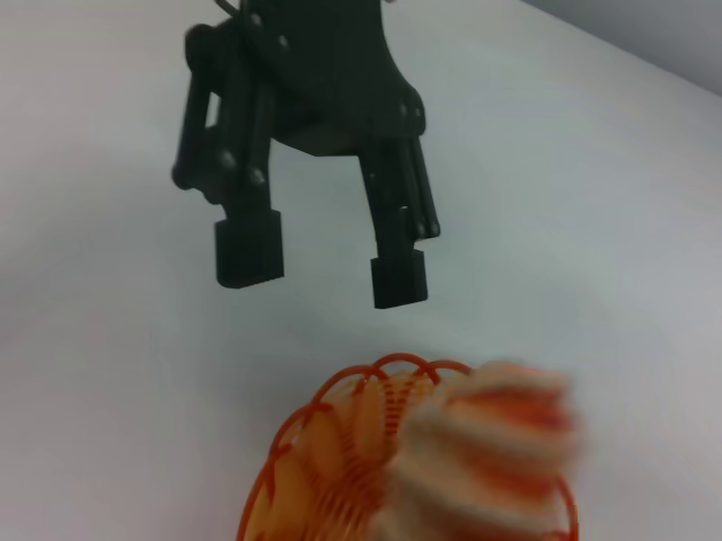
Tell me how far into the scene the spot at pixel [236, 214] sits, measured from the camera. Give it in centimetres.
18.1 centimetres

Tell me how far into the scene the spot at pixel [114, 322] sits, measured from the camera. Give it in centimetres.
30.7 centimetres

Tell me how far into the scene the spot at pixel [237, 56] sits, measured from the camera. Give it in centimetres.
17.9 centimetres

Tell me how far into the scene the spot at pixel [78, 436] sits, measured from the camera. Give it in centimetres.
27.3 centimetres

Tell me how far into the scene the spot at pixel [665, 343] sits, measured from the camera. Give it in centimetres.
42.2 centimetres

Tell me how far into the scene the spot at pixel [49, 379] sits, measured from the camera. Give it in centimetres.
28.3 centimetres

